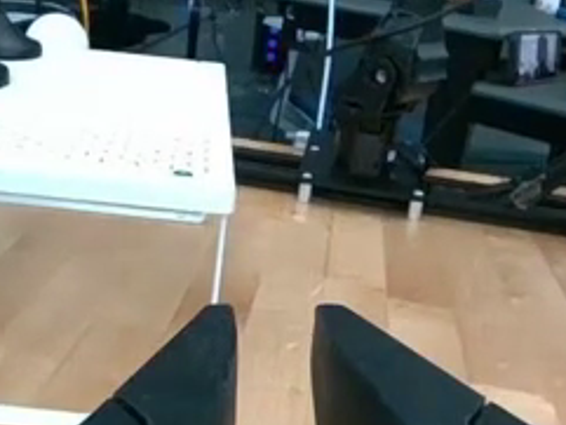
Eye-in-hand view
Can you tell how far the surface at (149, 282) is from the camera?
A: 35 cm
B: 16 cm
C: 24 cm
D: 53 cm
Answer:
D
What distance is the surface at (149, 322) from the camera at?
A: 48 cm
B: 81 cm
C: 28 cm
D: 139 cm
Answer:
A
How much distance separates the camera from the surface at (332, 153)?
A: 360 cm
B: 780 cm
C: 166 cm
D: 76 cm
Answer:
D
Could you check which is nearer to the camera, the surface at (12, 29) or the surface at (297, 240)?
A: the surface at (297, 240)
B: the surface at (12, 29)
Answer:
B
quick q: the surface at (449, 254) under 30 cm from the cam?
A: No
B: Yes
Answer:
A
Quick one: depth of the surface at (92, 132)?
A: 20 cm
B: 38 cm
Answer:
B
